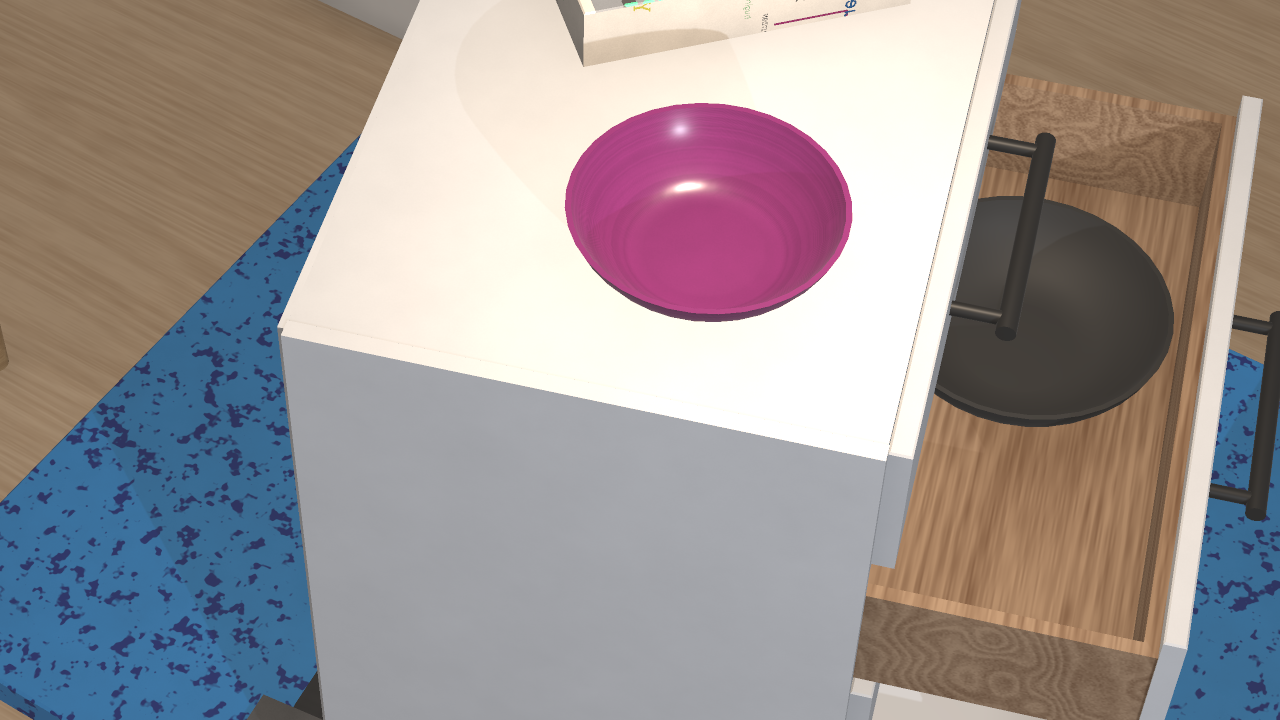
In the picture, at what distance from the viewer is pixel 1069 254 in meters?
1.585

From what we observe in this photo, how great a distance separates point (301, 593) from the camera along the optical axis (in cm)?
183.0

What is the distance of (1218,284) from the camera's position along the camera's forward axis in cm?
148.1

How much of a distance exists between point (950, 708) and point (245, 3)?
1.931m

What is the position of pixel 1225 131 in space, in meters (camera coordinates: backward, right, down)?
(-1.580, 0.341, -0.133)

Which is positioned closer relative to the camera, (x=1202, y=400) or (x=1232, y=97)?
(x=1202, y=400)

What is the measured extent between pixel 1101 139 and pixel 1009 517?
26.4 cm

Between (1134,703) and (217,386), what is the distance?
0.807m

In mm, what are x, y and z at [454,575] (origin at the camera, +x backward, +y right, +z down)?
(-1408, -96, 112)

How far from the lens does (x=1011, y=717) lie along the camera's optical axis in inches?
64.80

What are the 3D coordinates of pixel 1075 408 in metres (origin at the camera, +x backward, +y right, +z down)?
(-1.521, 0.244, 0.027)

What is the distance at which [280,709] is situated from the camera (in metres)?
1.767

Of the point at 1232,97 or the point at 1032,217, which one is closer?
the point at 1032,217

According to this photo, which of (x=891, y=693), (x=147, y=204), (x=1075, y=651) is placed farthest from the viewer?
(x=147, y=204)

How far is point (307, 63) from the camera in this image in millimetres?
3273

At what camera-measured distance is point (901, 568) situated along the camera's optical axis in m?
1.462

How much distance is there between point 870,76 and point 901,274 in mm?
138

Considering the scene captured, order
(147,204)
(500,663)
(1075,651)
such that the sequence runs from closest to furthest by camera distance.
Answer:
(1075,651) < (500,663) < (147,204)

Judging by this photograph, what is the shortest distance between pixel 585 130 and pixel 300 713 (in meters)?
0.552

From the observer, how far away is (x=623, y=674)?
144.0 cm

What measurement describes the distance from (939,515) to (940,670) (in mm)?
117

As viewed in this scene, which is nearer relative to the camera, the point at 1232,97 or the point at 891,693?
the point at 891,693

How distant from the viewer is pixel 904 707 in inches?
64.90
